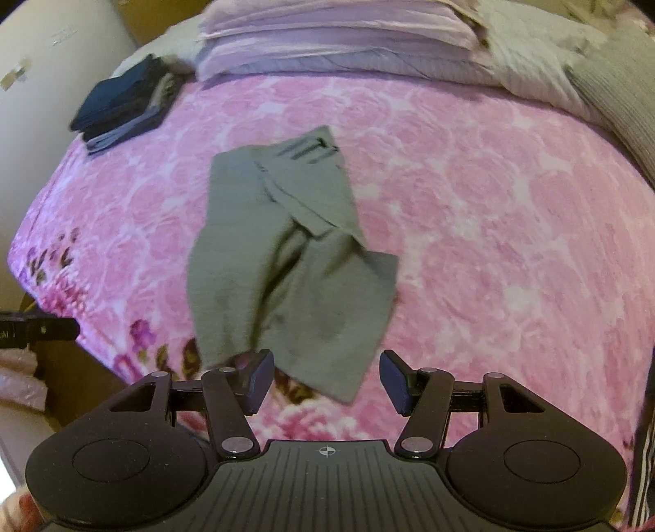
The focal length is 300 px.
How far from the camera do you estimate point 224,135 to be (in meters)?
0.538

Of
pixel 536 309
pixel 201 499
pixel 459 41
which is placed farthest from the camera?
pixel 459 41

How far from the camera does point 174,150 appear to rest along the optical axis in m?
0.555

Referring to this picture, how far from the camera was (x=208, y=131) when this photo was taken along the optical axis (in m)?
0.554

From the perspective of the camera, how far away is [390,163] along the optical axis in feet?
1.404

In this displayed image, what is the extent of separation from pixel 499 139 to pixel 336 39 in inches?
15.24

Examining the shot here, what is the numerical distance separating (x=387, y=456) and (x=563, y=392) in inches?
13.64

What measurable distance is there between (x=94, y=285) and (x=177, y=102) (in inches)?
20.62

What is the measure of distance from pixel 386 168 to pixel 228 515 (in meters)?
0.454

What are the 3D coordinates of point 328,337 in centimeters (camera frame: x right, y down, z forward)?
(1.0, 6.3, 32.9)

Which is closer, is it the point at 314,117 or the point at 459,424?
the point at 459,424

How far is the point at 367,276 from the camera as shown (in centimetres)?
35.6

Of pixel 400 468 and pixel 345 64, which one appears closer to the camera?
pixel 400 468

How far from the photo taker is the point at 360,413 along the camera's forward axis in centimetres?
29.7

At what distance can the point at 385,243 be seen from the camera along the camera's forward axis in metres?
0.376

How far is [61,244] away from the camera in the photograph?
52.0 centimetres

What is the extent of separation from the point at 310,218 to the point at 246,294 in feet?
0.430

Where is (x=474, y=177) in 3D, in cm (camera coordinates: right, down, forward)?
(22.8, -15.0, 38.8)

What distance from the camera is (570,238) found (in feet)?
1.046

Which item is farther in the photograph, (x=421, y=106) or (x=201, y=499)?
(x=421, y=106)

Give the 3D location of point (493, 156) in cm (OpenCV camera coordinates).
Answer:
(27.4, -19.5, 39.6)

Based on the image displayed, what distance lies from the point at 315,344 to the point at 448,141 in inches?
14.67

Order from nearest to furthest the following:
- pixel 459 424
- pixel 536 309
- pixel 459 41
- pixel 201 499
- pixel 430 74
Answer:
pixel 201 499 < pixel 459 424 < pixel 536 309 < pixel 459 41 < pixel 430 74
